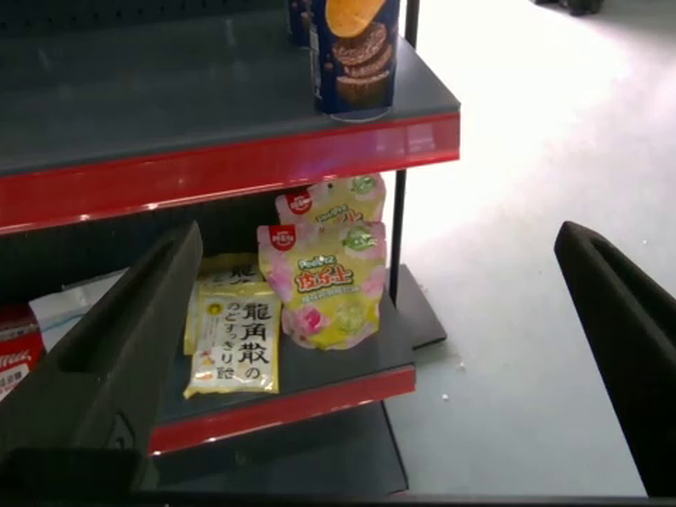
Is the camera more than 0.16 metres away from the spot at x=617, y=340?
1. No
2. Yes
1. No
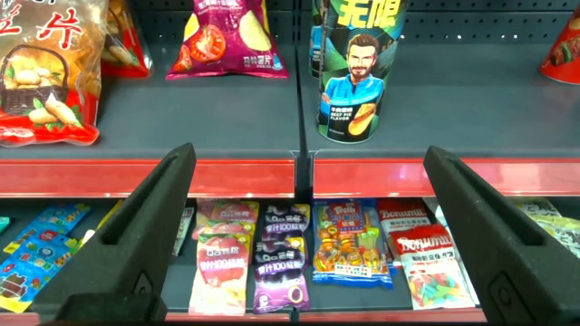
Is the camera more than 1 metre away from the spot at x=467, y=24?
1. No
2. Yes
1. No
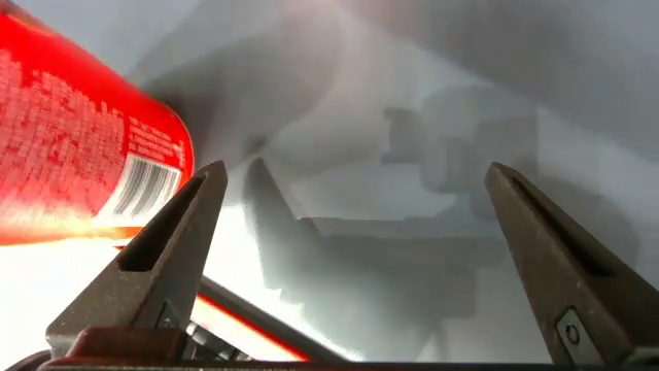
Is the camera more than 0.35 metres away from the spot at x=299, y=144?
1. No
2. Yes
1. No
